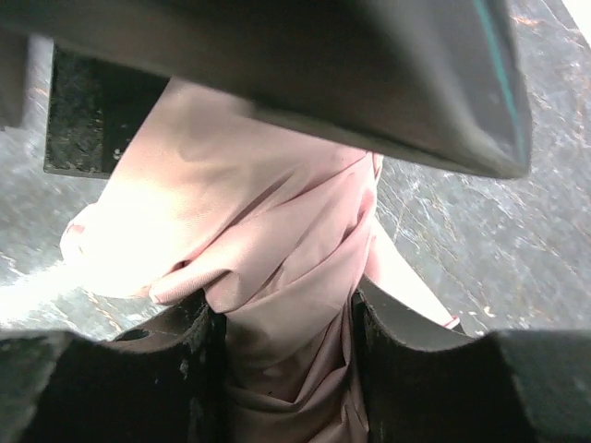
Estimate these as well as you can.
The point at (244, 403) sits 3.6 inches from the camera.
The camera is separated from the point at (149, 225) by 3.4 inches.
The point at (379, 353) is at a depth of 2.6 inches.
